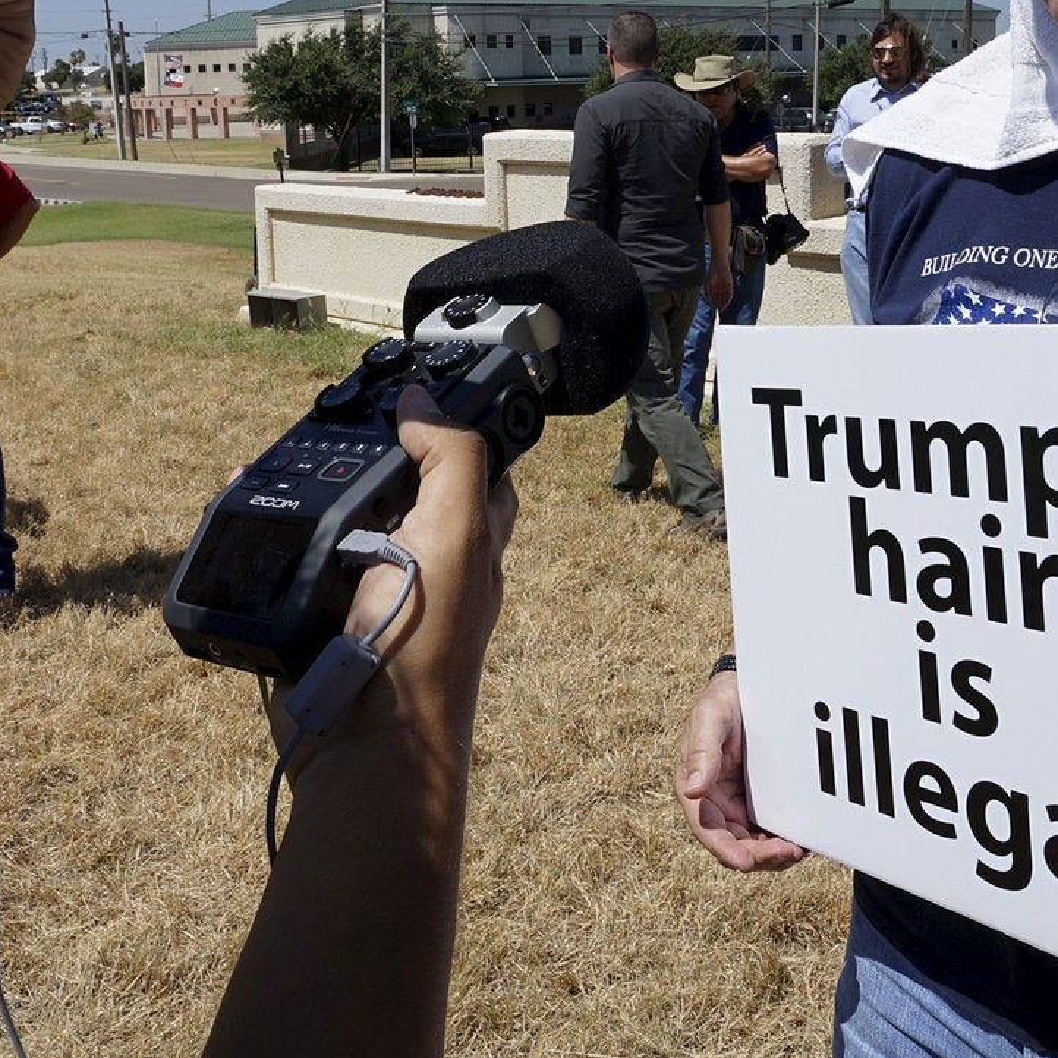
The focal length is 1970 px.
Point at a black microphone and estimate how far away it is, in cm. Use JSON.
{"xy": [353, 456], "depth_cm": 69.9}
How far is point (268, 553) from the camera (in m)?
0.66
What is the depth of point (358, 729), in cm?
62.3
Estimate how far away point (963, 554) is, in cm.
92.2
